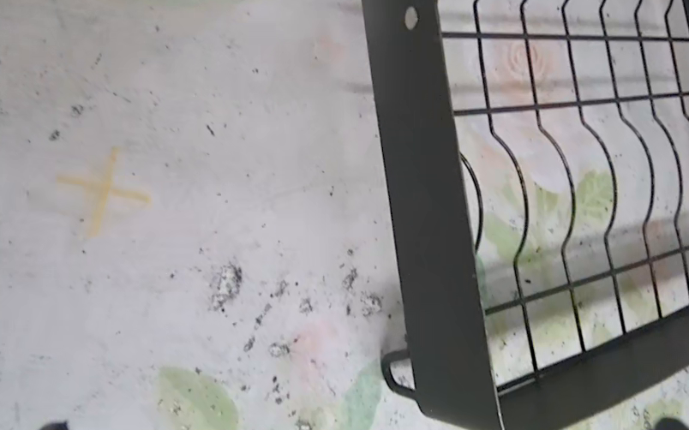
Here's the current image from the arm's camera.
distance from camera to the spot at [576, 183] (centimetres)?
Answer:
35cm.
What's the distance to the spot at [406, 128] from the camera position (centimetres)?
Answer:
23cm.
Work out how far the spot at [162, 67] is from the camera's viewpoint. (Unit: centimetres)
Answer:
23cm.
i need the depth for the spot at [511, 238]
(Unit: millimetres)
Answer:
319mm.
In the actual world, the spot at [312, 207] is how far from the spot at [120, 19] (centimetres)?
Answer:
11cm.
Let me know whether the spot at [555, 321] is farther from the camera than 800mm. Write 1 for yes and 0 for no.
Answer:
0
